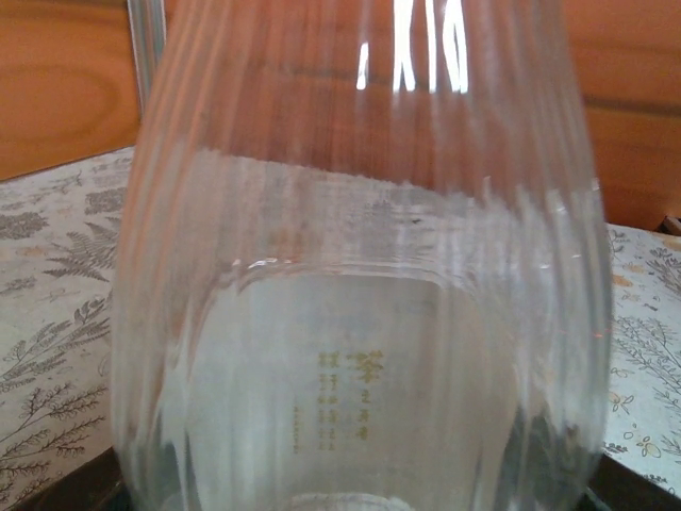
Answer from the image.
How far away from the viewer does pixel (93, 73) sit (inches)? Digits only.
21.8
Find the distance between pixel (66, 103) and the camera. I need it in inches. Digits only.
20.8
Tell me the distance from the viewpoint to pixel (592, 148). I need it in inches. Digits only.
19.5
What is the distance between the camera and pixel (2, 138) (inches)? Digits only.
18.4
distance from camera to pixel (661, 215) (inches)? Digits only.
20.0
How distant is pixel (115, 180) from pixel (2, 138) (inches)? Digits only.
5.5
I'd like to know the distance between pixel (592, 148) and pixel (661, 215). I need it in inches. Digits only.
4.9
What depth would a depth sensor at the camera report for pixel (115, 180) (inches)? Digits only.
18.2
